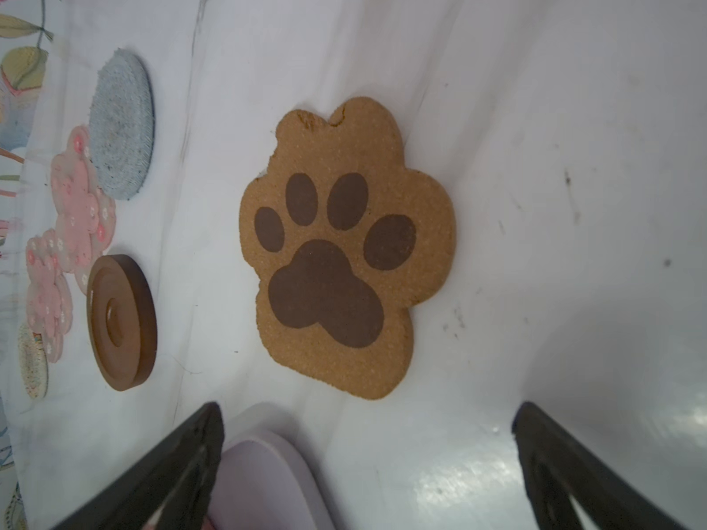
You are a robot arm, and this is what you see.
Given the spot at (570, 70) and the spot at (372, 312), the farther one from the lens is the spot at (372, 312).
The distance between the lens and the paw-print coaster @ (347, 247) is 0.130 meters.
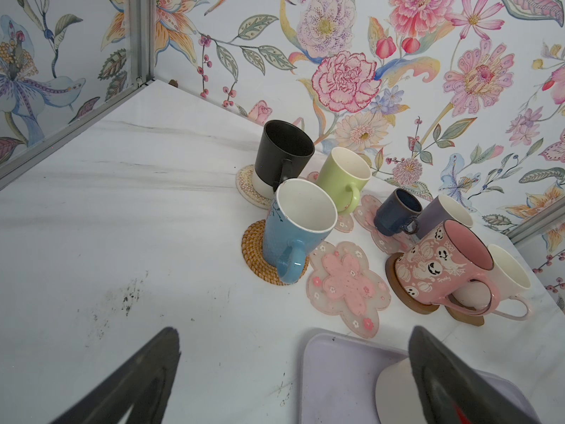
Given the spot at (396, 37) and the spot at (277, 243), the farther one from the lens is the spot at (396, 37).
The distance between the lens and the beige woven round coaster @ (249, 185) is 0.427 meters.
